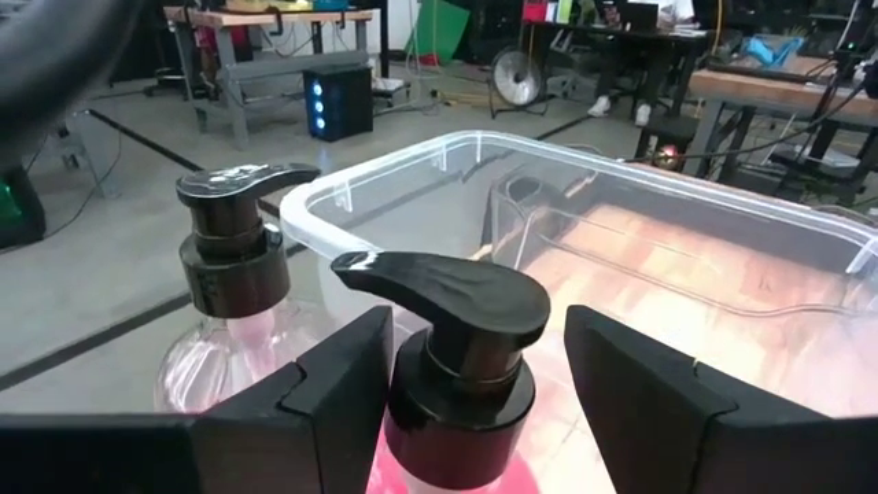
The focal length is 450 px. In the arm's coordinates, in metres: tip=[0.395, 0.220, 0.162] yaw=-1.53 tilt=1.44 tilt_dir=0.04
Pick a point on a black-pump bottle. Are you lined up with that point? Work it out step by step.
Black-pump bottle: pixel (460, 345)
Spot straight below the gripper: (482, 328)
Error right in the image ≈ -0.007 m
Error up in the image ≈ -0.020 m
Image right, in the arm's axes = (cos(yaw), sin(yaw)) = (cos(-1.53), sin(-1.53)) = (0.041, -0.999)
Image up, in the arm's axes = (-sin(yaw), cos(yaw)) = (0.999, 0.041)
Move = error right × image right + error up × image up = -0.007 × (0.041, -0.999) + (-0.020) × (0.999, 0.041) = (-0.020, 0.006) m
Target = tip + move = (0.395, 0.220) + (-0.020, 0.006) = (0.375, 0.226) m
Length of the move = √((-0.020)² + 0.006²) = 0.021 m
Lined up (within 0.02 m)? 0.021 ≥ 0.02, so no
